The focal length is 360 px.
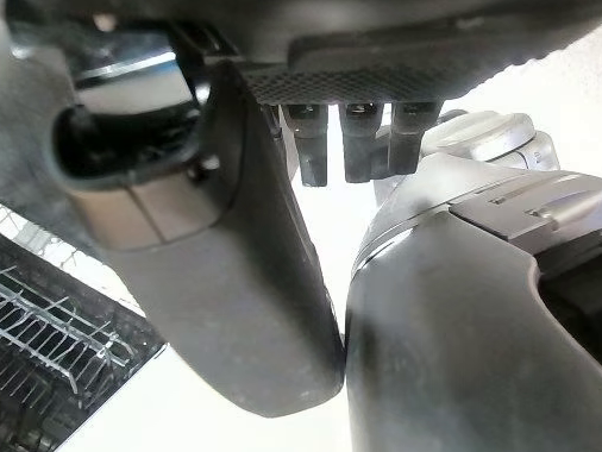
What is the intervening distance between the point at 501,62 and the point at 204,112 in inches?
2.04

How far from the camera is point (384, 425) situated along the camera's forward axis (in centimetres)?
7.1

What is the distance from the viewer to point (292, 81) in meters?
0.074

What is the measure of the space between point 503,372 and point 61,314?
0.790 m

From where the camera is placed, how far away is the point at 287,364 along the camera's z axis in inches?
3.09

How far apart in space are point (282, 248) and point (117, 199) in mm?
27

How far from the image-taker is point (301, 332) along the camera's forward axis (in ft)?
0.248

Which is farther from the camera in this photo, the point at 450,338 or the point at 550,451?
the point at 450,338

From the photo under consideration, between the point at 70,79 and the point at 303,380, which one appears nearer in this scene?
the point at 70,79

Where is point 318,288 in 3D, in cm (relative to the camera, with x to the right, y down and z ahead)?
(0.4, 1.4, 7.9)

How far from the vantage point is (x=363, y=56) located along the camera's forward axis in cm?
6.3

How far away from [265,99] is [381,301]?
2.30 inches

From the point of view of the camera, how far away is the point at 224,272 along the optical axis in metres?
0.063

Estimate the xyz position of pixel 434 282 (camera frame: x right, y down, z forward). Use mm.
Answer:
(33, 14, 87)

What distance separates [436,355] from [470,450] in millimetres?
19

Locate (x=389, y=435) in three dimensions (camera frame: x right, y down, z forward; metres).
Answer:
(0.018, 0.043, 0.069)

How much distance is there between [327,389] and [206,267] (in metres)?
0.049

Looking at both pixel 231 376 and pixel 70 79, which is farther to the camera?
pixel 231 376

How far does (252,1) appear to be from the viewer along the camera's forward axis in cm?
5.1

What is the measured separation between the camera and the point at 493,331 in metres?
0.067

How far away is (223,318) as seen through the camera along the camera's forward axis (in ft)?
0.226
